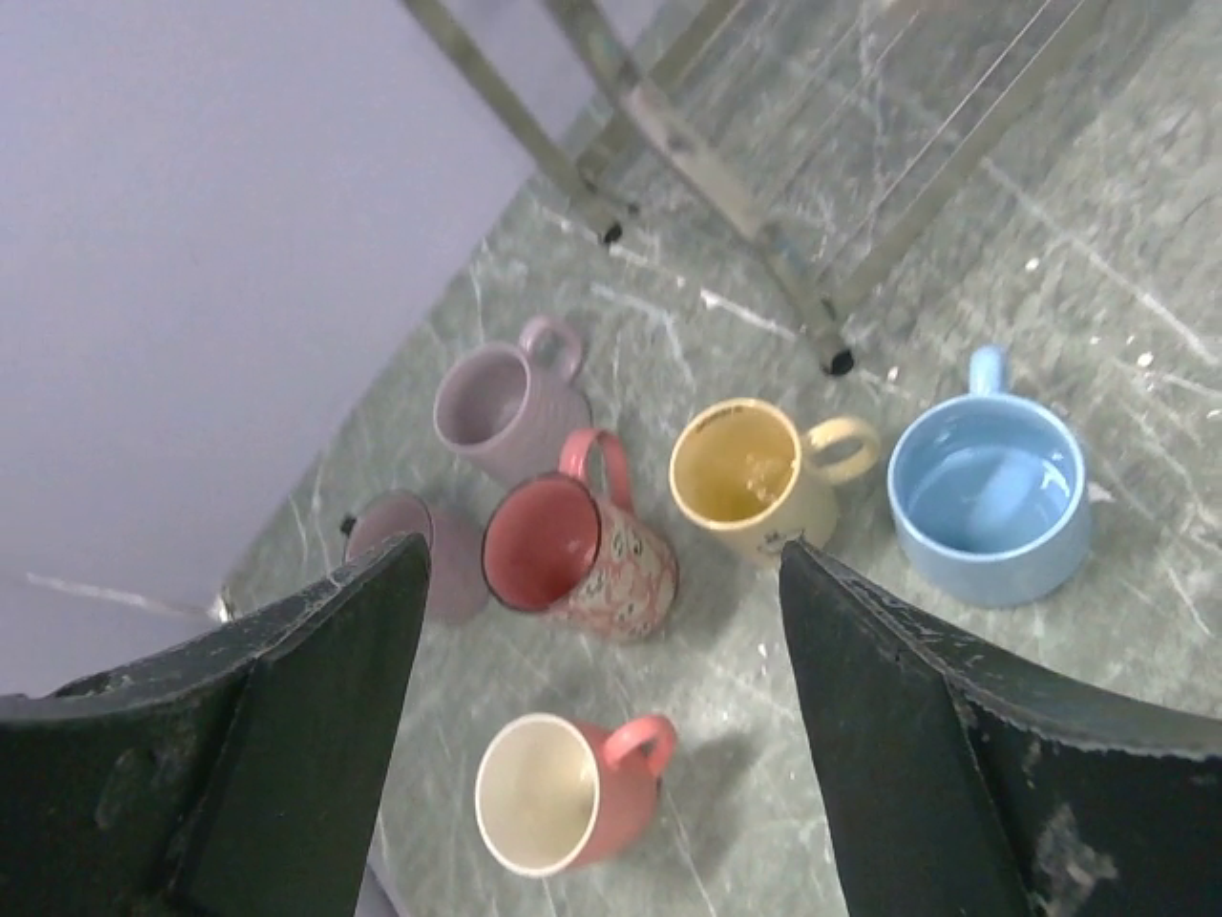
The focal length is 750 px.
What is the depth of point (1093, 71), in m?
0.52
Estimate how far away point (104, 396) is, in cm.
61.2
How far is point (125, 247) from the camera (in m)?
0.57
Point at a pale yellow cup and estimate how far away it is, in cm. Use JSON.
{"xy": [749, 478], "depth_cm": 50.6}
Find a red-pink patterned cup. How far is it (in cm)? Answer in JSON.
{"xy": [569, 554], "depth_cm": 53.1}
